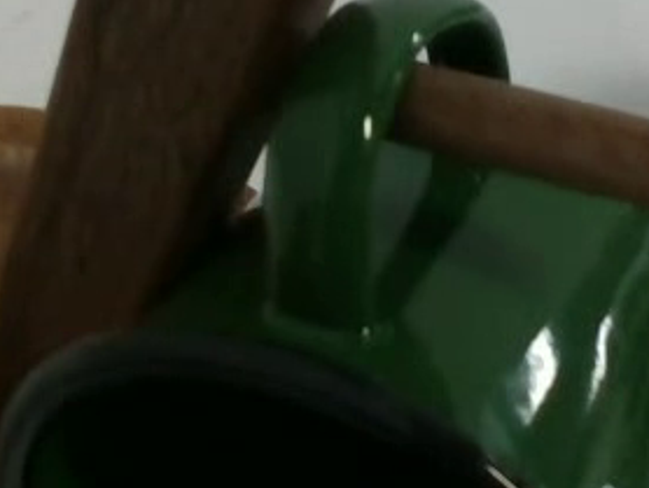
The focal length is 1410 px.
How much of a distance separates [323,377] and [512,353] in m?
0.026

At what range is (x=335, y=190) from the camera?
161 millimetres

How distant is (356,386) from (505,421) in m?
0.019

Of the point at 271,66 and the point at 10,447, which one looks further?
the point at 10,447

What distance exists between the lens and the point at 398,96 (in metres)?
0.166

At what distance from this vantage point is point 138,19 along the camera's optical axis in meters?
0.170

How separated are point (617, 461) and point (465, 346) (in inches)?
1.02

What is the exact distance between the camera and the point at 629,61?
15.95 inches

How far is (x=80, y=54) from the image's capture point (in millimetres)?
180

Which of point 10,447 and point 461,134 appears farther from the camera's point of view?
point 10,447

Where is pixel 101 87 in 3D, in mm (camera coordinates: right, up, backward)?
(-27, 19, -182)

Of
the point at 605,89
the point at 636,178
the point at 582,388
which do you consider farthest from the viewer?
the point at 605,89

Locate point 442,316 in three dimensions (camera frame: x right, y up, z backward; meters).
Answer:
(0.014, -0.009, -0.173)

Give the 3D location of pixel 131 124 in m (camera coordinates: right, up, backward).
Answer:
(-0.024, 0.015, -0.183)

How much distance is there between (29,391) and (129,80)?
0.041 m

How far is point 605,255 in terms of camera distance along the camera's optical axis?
0.192 m

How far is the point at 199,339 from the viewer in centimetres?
16.7

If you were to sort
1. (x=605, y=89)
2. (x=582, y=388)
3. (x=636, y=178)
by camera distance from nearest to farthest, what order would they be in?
(x=636, y=178) → (x=582, y=388) → (x=605, y=89)

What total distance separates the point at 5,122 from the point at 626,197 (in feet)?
0.588

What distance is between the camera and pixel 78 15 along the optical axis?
176 millimetres

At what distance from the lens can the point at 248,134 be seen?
7.04 inches

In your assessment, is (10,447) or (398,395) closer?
(398,395)
